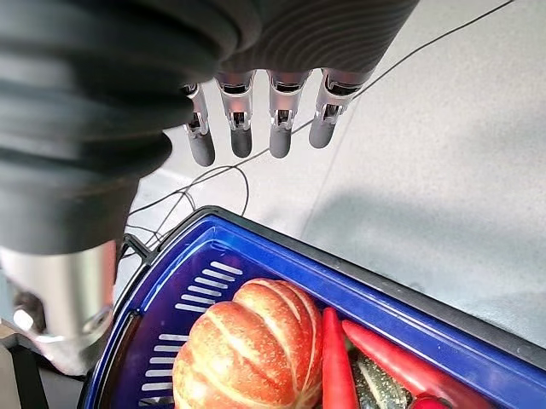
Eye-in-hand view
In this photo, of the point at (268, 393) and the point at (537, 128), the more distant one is the point at (537, 128).
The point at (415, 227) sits 22 inches from the camera.
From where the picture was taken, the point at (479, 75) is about 23 inches away.
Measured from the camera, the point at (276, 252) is 11 inches away.
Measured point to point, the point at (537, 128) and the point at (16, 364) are 35 inches apart.
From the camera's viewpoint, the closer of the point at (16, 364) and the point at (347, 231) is the point at (16, 364).
